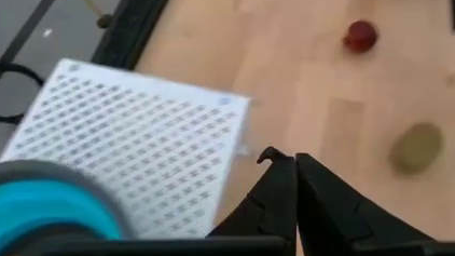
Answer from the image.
**width check, the red fruit vs 10 centimetres: is it wider**
Nope

**How much distance separates the camera from the red fruit? Measure in cm.**
Approximately 50.6 centimetres

